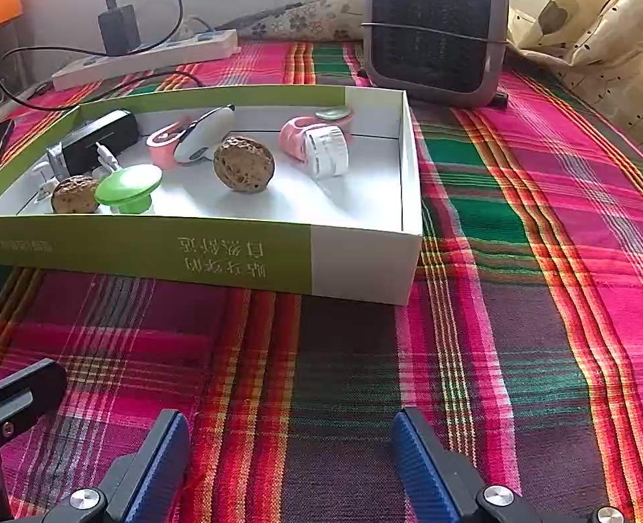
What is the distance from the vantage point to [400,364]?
13.8 centimetres

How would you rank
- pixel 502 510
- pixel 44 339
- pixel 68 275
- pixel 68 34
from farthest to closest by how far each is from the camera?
1. pixel 68 34
2. pixel 68 275
3. pixel 44 339
4. pixel 502 510

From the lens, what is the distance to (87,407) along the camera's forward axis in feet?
0.40

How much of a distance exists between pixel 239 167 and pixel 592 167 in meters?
0.26

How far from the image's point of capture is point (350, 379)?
0.440 ft

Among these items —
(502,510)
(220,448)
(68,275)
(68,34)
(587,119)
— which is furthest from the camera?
(68,34)

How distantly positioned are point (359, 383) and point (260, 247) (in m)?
0.06

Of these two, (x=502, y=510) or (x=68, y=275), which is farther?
(x=68, y=275)

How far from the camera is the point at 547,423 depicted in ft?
0.39

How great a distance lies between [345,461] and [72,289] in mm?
143

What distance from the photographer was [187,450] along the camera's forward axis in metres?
0.10

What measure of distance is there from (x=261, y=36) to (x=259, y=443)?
545 millimetres

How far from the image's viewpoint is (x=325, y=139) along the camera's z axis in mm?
206

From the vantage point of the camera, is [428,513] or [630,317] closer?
[428,513]

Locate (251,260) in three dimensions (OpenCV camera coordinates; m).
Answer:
(-0.026, -0.001, 0.149)

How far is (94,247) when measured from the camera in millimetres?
157

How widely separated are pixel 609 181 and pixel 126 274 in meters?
0.32

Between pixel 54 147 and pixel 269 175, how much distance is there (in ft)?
0.50

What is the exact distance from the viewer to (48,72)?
54.0cm

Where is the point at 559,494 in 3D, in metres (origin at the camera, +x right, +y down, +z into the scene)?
(0.080, 0.071, 0.100)

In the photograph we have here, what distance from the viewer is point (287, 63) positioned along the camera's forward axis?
16.27 inches

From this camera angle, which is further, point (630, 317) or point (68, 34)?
point (68, 34)

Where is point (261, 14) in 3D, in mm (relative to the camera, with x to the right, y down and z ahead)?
(-76, -358, 506)
